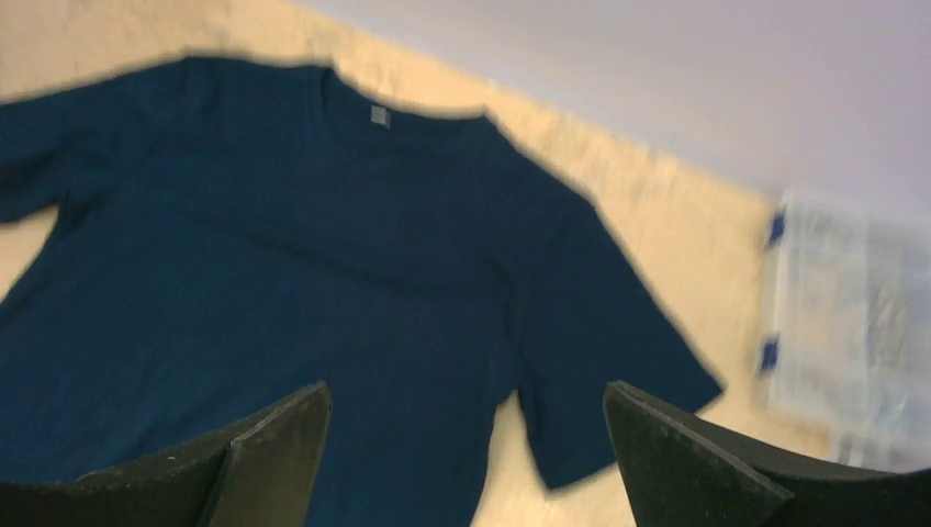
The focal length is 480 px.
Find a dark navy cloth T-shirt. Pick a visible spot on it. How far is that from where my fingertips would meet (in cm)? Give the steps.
Where the fingertips would meet: pixel (466, 387), depth ≈ 14.6 cm
Dark navy cloth T-shirt: pixel (309, 235), depth ≈ 44.6 cm
Forward = object depth - fingertip depth = 44.6 - 14.6 = 30.0 cm
Right of the fingertips ≈ -15.2 cm
Down from the fingertips ≈ -6.8 cm
Straight-line distance = √(forward² + right² + down²) = √(30.0² + (-15.2)² + (-6.8)²) = 34.3 cm
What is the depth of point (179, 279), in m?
0.428
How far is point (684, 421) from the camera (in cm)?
10.0
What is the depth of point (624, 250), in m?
0.448
